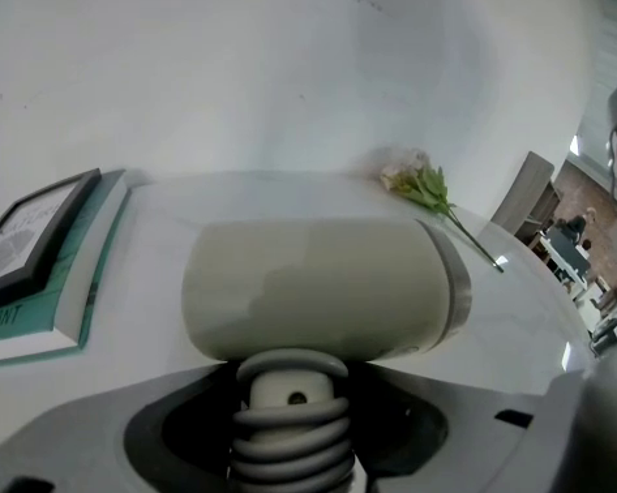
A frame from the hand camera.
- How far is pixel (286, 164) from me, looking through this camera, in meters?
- roughly 0.341 m
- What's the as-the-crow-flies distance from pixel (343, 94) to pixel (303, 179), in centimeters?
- roughly 16.2 cm
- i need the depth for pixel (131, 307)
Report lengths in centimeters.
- roughly 11.1 cm
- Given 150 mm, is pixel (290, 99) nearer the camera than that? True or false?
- false
